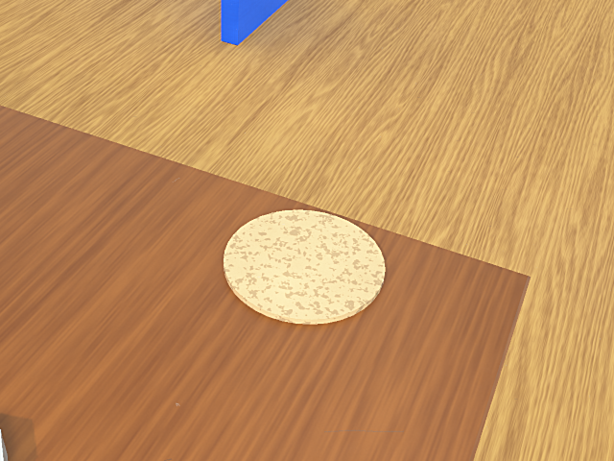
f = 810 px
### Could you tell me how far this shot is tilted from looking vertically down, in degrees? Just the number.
50

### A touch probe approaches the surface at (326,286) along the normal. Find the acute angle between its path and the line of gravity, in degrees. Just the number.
0

